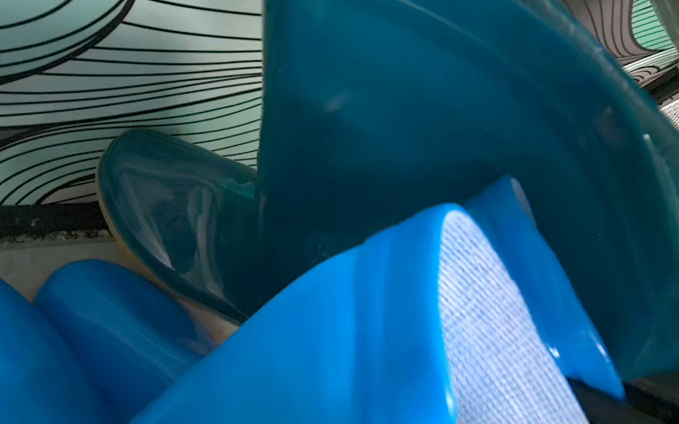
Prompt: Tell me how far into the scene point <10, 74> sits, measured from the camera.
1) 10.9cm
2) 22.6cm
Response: 2) 22.6cm

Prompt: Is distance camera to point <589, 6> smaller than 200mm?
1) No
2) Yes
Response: 1) No

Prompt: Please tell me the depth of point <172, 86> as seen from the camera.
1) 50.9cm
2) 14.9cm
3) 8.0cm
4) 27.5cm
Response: 4) 27.5cm

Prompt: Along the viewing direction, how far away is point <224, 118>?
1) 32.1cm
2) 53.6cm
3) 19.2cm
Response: 1) 32.1cm

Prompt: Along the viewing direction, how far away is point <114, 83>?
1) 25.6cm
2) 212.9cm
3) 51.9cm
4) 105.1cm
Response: 1) 25.6cm

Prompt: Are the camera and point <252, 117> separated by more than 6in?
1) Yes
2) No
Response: 1) Yes

